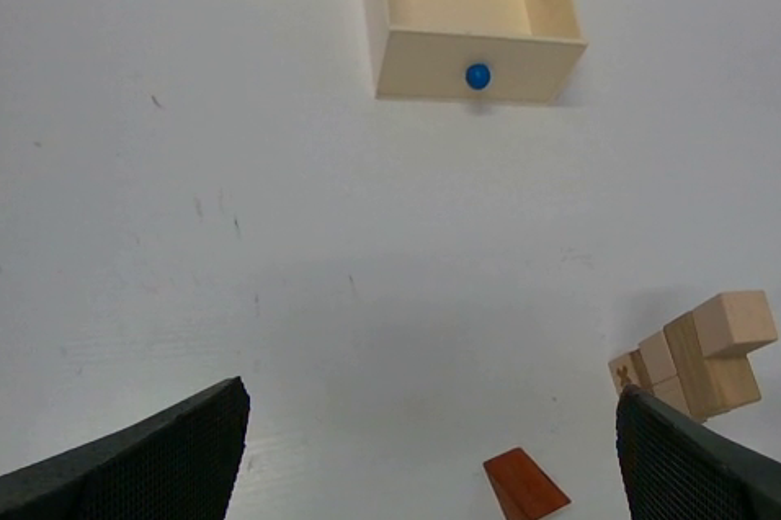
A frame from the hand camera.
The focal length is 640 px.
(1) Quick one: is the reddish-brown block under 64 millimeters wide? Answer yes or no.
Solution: Yes
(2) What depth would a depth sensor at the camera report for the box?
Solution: 543 millimeters
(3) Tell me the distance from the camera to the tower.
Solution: 373 millimeters
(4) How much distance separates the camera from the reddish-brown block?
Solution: 402 millimeters
